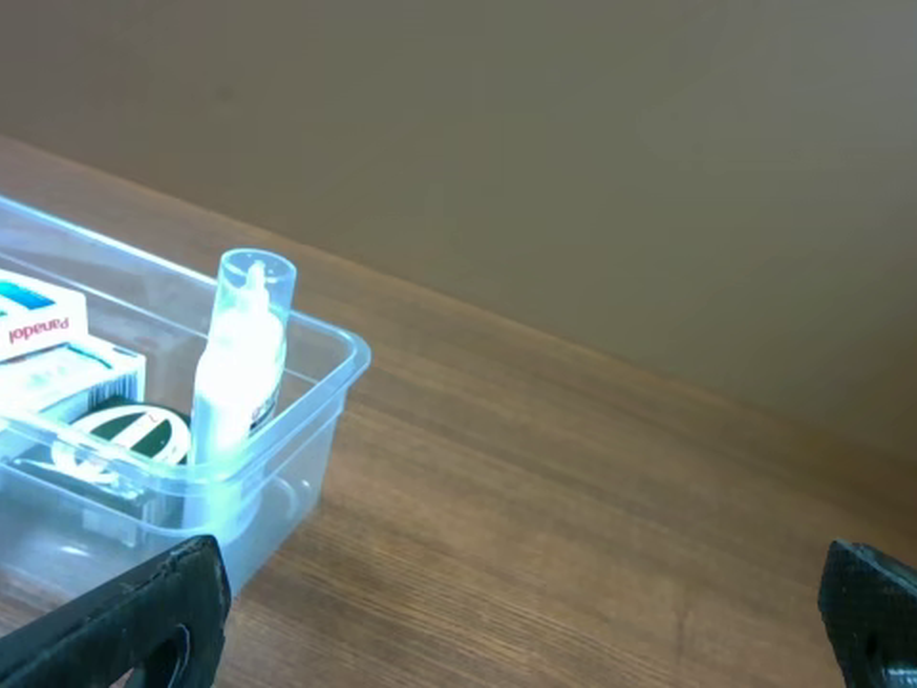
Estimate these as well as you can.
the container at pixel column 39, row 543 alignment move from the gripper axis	224 mm to the left; 124 mm down
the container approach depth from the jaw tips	138 mm
